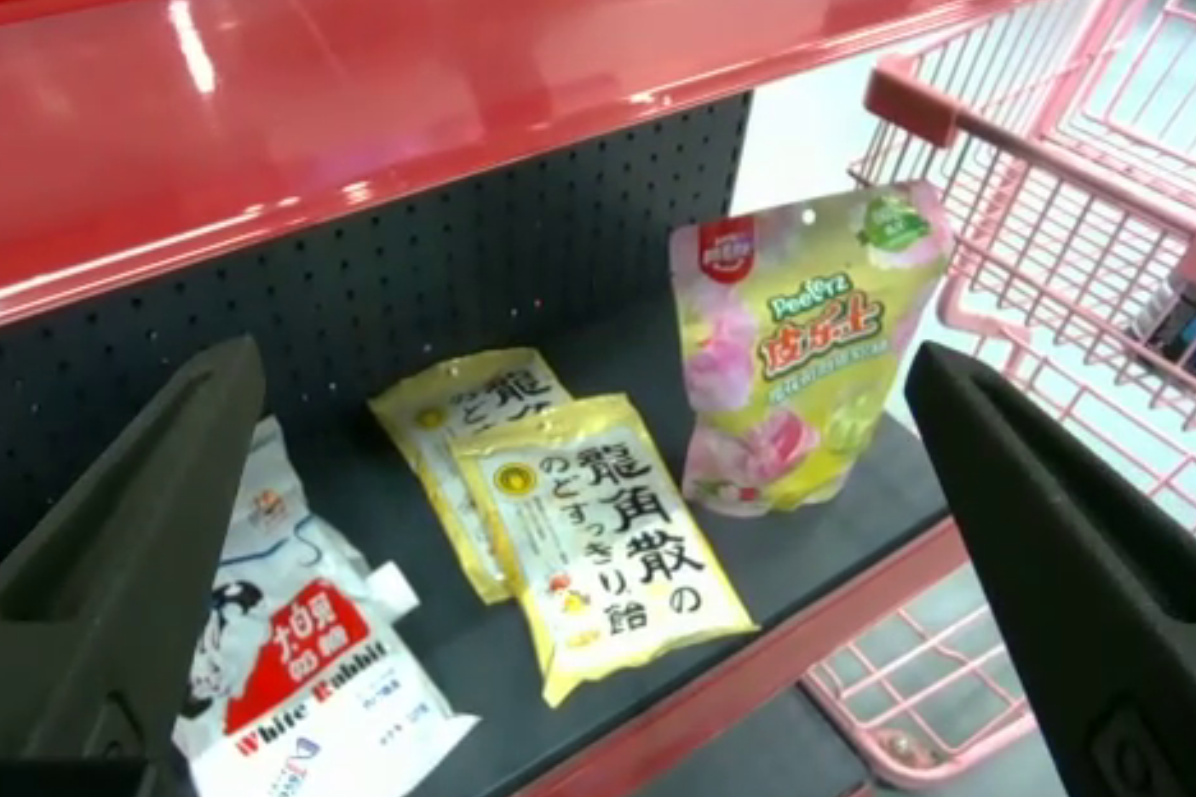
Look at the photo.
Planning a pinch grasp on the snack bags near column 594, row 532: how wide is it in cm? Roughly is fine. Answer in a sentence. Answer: The snack bags near column 594, row 532 measures 12 cm across.
